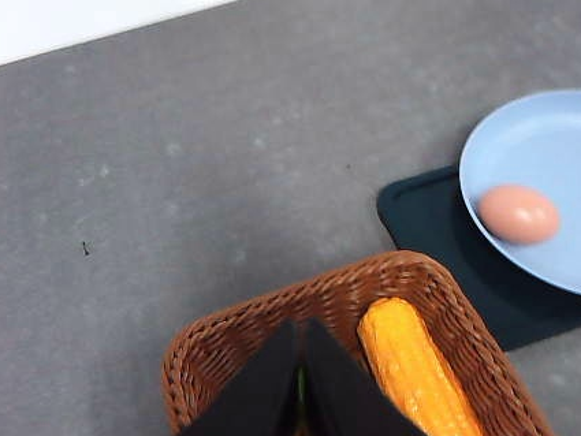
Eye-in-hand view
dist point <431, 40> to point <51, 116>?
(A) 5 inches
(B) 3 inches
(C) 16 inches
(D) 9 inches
(C)
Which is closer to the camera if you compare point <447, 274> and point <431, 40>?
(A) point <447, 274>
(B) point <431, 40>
(A)
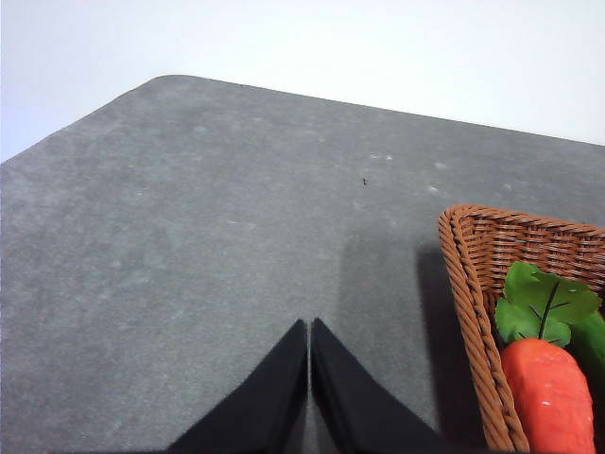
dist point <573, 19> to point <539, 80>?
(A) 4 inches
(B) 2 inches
(A)
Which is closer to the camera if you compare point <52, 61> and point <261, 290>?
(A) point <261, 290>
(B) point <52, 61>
(A)
